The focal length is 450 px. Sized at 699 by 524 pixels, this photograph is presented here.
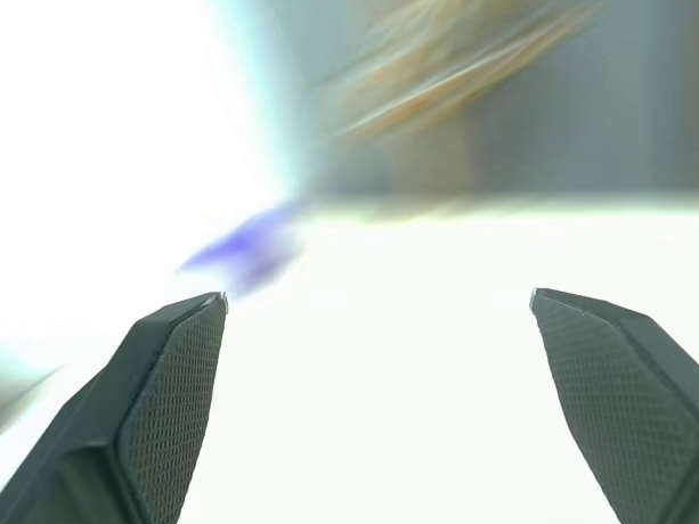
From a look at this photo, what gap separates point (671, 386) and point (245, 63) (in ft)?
2.673

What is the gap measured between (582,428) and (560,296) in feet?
0.086

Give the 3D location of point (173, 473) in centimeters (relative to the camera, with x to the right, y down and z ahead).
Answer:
(-2.8, 3.4, 7.0)

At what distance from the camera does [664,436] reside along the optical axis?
63mm

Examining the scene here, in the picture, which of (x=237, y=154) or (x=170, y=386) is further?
(x=237, y=154)

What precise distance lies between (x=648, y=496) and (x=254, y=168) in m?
0.755

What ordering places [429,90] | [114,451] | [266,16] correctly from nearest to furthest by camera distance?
[114,451] < [429,90] < [266,16]

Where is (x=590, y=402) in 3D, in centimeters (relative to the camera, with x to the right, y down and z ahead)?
(4.4, 2.6, 8.1)

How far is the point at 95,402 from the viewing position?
0.061m

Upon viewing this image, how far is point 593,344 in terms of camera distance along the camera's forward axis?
8.0cm

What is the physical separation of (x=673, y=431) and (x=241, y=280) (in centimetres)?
47.0

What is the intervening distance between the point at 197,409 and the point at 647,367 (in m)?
0.075

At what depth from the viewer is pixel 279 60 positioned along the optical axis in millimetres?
768

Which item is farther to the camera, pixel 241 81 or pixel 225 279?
pixel 241 81

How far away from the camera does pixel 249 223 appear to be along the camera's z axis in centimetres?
58.2

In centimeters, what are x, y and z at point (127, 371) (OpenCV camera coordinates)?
(-3.3, 1.6, 6.6)

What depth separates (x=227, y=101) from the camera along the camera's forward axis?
2.416ft

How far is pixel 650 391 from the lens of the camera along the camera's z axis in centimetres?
6.5

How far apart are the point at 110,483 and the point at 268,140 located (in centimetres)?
77.3

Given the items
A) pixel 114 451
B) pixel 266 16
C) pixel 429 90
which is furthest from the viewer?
pixel 266 16

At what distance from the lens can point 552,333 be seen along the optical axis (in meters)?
0.095

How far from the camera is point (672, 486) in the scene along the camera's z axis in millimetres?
61

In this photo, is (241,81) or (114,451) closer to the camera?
(114,451)
